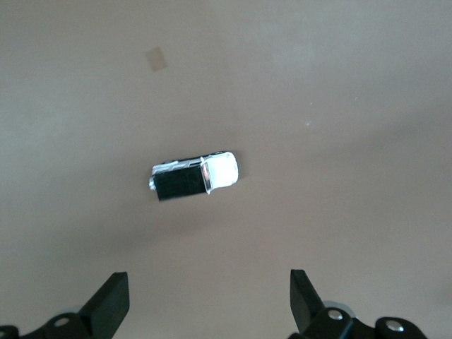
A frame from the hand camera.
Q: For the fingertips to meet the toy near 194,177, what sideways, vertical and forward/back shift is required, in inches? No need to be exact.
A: 2 in left, 1 in up and 10 in forward
